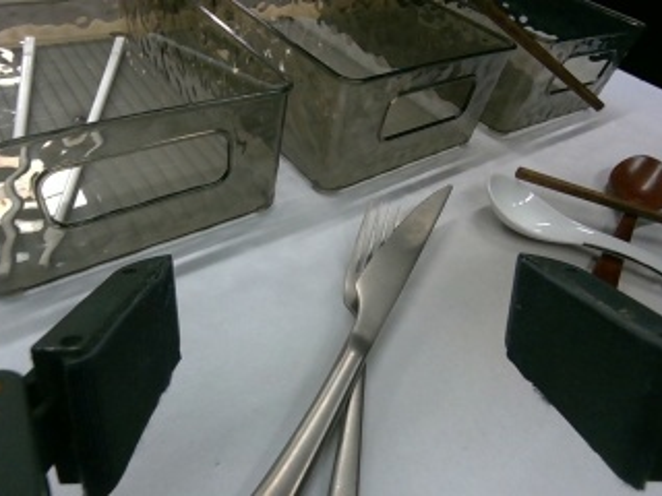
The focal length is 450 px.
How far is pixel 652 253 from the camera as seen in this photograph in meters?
0.301

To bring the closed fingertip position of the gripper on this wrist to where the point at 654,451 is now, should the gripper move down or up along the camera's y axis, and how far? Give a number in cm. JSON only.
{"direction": "down", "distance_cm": 2.2}

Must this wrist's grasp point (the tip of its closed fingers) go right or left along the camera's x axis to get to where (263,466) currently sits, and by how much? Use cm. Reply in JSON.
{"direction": "left", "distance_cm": 2.9}

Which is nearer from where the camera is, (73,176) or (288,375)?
(288,375)

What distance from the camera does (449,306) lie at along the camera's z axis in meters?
0.237

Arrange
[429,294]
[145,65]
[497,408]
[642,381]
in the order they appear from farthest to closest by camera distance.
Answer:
[145,65] > [429,294] > [497,408] > [642,381]

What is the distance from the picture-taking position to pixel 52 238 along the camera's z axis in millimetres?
186

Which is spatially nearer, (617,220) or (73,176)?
(73,176)

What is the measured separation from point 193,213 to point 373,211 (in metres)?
0.108

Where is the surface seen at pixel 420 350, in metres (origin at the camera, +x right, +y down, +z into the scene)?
(0.042, 0.049, 0.215)

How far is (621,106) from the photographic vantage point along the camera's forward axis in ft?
1.510

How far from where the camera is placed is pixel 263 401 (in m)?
0.183

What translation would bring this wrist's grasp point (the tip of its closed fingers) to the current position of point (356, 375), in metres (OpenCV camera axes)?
(0.007, 0.046, 0.076)

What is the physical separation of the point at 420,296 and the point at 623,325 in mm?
169

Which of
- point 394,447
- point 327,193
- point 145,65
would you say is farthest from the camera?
point 145,65

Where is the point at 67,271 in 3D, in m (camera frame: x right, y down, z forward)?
(-0.123, 0.011, 0.202)

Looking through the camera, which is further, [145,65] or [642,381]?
[145,65]

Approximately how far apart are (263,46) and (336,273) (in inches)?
5.72

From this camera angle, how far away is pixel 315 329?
212 mm

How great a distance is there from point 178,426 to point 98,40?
348 mm

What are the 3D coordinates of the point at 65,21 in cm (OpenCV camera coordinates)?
(-21.8, -18.6, 35.5)

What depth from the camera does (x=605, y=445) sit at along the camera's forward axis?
74 millimetres

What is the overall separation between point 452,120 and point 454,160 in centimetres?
3.3

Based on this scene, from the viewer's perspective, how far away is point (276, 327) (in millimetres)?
209

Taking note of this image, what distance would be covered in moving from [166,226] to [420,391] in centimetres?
14.5

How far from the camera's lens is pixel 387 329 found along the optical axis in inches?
8.66

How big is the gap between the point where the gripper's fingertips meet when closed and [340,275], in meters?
0.125
